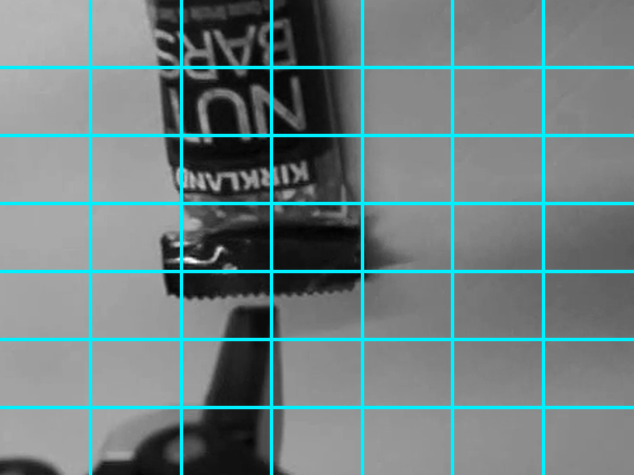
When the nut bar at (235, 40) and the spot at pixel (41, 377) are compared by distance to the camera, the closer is the nut bar at (235, 40).
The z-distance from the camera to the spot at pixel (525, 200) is 9 in.
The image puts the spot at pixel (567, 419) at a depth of 10 in.
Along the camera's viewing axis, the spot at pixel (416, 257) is 10 in out.
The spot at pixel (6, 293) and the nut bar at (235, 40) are 4 in apart.
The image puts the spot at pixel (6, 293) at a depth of 11 in.
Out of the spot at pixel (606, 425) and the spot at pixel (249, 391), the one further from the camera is the spot at pixel (606, 425).
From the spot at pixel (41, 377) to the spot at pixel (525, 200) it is 5 in.
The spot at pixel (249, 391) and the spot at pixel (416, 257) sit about 5 in from each other.
